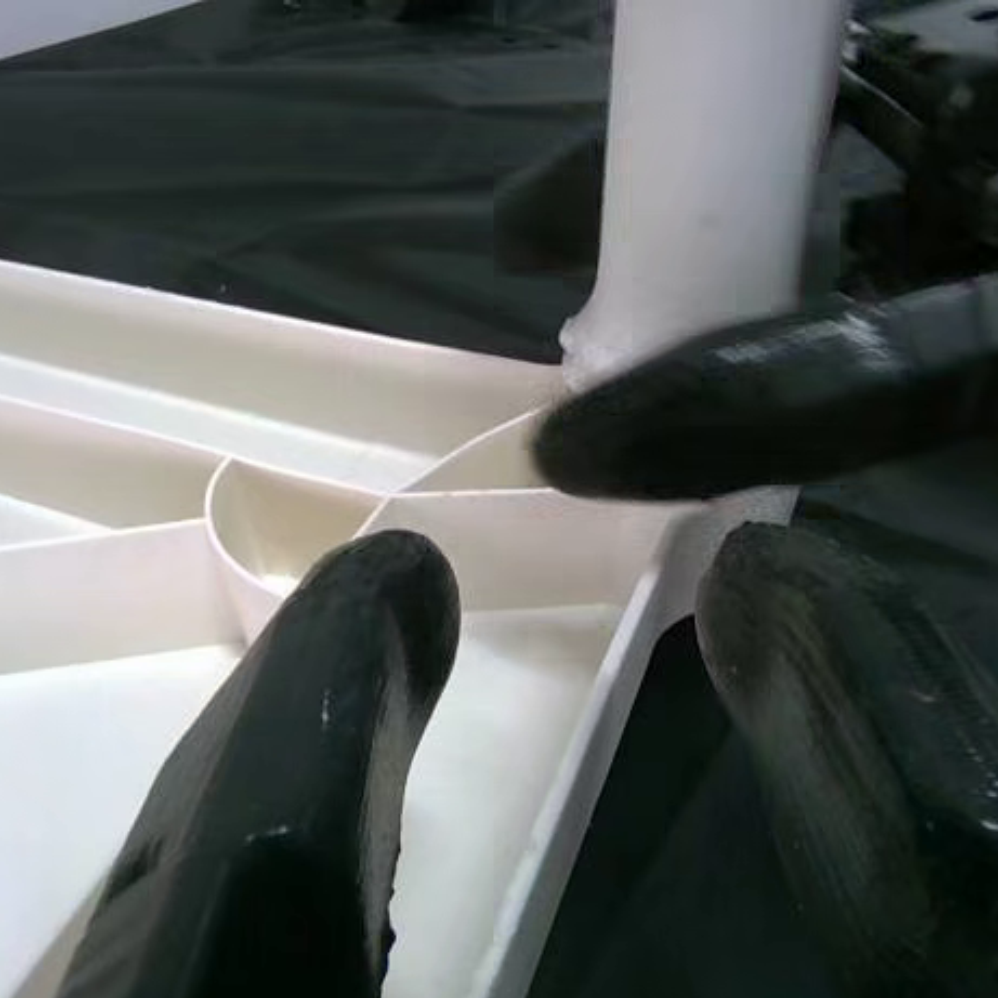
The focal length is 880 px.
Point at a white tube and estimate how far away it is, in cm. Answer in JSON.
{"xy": [721, 96], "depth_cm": 10.9}
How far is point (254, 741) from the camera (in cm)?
6.2
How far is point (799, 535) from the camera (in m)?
0.091
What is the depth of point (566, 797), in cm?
10.1
